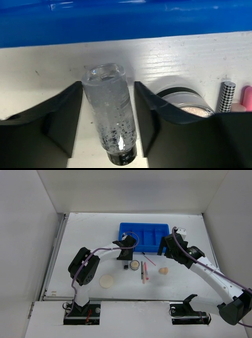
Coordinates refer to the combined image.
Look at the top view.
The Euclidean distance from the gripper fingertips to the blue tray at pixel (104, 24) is 0.100 metres.
